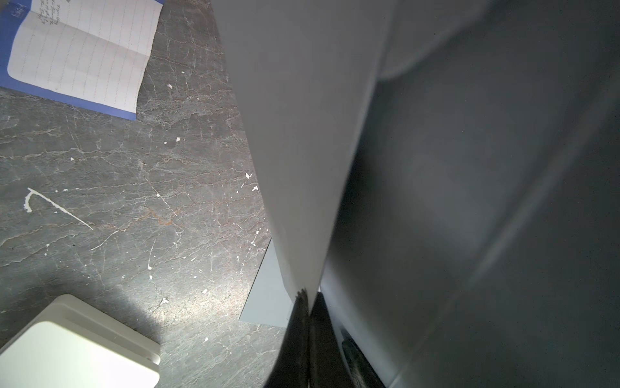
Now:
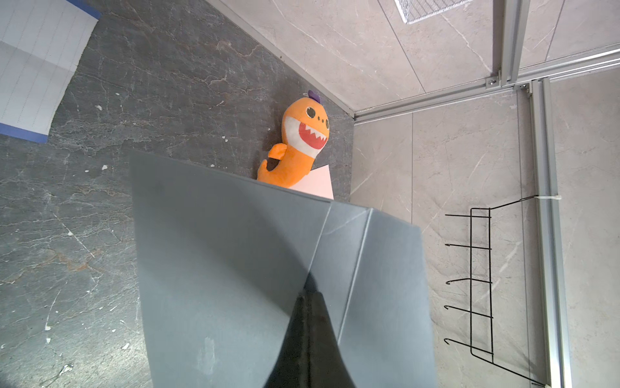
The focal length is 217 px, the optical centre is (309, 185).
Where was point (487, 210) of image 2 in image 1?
out of view
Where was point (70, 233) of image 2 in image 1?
[158, 194]
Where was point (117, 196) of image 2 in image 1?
[189, 165]
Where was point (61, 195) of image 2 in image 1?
[149, 163]
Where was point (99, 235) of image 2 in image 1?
[178, 198]
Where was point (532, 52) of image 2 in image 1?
out of view
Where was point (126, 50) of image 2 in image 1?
[186, 30]
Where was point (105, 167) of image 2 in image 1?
[178, 139]
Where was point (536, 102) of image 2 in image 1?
out of view
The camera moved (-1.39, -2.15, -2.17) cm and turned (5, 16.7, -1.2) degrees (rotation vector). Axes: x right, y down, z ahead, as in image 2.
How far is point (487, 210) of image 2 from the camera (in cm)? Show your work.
Match in image 1: out of view, so can't triangulate
Estimated depth ≈ 56.8 cm
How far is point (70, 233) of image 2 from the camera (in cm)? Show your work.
Match in image 1: (158, 194)
Lens distortion: small
Without the rotation = (158, 194) rotated by (-5, -16.7, 1.2) degrees = (33, 214)
Disparity in x = 33 - 70 = -37 px
Pixels from centre = 33 - 309 = -276 px
Depth = (focal length × move right - pixels from centre × move ahead) / disparity = (217 × (-1.39) - (-276) × (-2.17)) / (-37) = (-301.63 - 598.92) / (-37) = -900.55 / (-37) = 24.3 cm
